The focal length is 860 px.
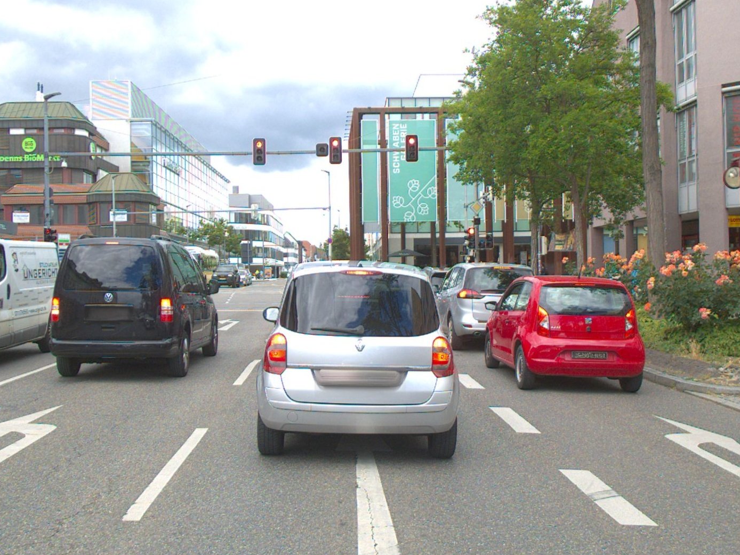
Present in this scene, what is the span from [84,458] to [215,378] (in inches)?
194

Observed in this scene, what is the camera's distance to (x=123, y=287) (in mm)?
12882

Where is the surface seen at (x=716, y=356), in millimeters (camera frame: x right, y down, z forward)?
(5346, 1167, 13363)

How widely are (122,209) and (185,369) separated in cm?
6291

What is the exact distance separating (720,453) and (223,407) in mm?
4979

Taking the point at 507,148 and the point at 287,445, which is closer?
the point at 287,445

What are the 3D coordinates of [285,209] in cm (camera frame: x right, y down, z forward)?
(-640, -489, 6490)

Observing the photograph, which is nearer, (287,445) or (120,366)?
(287,445)

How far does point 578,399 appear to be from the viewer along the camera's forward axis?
10.5 metres

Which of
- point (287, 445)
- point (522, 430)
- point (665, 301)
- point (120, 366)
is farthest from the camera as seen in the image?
point (665, 301)

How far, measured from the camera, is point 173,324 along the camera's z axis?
1096 cm

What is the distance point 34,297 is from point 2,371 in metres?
2.05

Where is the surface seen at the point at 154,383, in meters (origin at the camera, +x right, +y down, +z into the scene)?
(-2.81, 1.32, 11.21)

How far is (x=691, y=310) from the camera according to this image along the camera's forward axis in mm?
14648

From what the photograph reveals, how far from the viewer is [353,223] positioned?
70562 millimetres

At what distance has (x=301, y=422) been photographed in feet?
21.8

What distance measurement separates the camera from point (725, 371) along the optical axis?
38.2 feet

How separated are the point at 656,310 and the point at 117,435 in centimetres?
1337

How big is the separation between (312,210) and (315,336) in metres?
58.9

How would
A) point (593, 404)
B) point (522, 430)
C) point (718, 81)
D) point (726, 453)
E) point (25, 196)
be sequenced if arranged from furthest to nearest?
1. point (25, 196)
2. point (718, 81)
3. point (593, 404)
4. point (522, 430)
5. point (726, 453)

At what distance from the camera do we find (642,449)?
7613 millimetres

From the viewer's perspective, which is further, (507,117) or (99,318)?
(507,117)

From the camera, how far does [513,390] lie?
1120 centimetres
